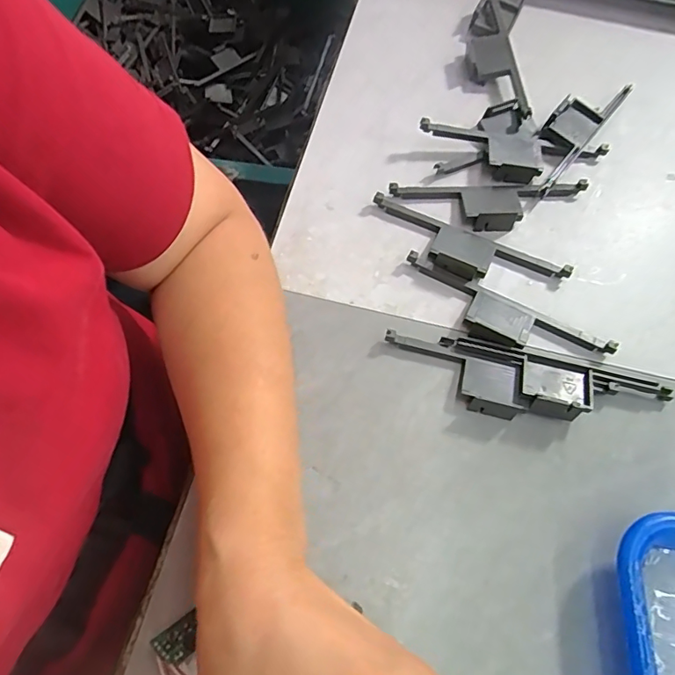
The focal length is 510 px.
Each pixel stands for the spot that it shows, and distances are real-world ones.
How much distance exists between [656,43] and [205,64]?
59.3 cm

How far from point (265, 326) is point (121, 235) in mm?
77

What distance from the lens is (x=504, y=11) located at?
0.44 metres

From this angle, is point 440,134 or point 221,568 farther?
point 440,134

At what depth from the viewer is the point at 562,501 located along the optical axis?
28.6cm

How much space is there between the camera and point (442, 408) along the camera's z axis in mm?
309

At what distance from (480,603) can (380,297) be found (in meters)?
0.18

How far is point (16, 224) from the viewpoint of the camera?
0.17 metres

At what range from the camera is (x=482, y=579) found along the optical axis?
0.27 metres

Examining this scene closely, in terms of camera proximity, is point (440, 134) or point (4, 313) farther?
point (440, 134)

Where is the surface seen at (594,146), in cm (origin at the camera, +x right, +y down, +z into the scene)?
(19.4, -14.4, 38.7)

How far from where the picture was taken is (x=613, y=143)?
40.1 cm

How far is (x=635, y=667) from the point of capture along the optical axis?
233mm

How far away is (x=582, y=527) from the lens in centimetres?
28.2

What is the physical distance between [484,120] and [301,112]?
40.7 centimetres

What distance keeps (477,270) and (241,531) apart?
0.22 meters

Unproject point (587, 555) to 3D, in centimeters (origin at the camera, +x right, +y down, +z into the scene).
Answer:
(13.5, 11.7, 27.7)

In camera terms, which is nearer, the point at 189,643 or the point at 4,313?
the point at 4,313

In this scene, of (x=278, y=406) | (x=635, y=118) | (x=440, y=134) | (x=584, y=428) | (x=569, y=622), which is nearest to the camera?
(x=278, y=406)

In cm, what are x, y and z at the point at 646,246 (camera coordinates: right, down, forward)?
(21.4, -6.3, 35.5)

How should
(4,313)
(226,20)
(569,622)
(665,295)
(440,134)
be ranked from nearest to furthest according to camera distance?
1. (4,313)
2. (569,622)
3. (665,295)
4. (440,134)
5. (226,20)

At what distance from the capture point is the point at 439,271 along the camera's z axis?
1.124ft
